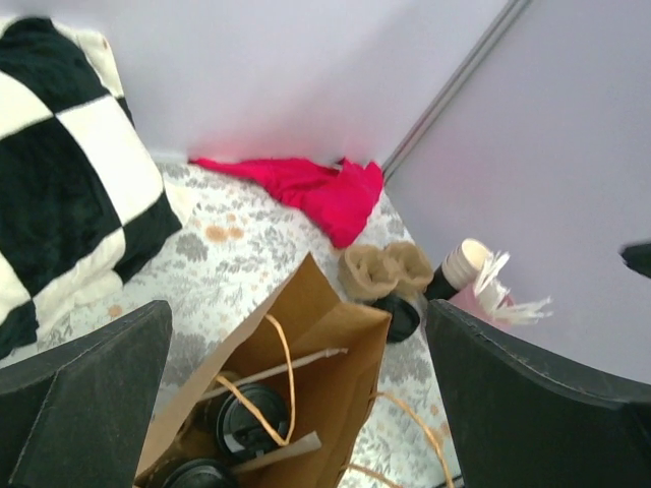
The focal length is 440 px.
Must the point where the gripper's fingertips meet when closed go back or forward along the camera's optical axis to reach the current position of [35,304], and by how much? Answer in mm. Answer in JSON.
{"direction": "forward", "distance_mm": 334}

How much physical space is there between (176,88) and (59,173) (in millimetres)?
336

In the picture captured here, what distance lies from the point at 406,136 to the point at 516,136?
291mm

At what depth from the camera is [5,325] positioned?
45.3cm

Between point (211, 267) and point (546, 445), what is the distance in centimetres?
71.9

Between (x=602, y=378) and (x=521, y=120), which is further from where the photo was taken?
(x=521, y=120)

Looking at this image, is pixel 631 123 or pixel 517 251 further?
pixel 517 251

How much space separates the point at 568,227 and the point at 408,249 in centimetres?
31.0

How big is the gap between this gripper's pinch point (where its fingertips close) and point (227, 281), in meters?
0.63

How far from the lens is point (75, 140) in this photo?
0.52 m

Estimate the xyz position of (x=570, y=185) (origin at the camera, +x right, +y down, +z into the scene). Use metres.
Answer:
(0.474, -0.114, 0.866)

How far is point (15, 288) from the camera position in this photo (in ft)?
1.48

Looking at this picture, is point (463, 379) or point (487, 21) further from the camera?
point (487, 21)

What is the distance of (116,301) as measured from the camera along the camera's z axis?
639 millimetres

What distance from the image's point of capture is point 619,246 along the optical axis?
0.80m

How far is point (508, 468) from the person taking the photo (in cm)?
9.2

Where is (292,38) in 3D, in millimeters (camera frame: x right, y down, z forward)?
(-60, -367, 777)

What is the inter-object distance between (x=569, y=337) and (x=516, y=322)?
0.18m

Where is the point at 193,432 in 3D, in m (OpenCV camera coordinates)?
(-0.167, 0.238, 0.540)

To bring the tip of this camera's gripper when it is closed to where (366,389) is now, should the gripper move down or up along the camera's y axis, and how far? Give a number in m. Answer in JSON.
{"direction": "down", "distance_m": 0.114}

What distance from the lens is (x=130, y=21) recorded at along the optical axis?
0.64 metres

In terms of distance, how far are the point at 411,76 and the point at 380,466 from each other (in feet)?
2.58

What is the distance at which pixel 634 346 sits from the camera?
794 millimetres

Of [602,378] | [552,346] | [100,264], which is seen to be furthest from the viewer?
[552,346]

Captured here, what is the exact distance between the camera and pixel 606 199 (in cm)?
81.7

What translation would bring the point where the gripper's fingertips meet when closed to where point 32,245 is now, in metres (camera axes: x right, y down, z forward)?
(-0.314, -0.019, 0.315)

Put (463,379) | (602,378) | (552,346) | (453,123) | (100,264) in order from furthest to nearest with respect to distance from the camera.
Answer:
(453,123) > (552,346) > (100,264) > (463,379) > (602,378)
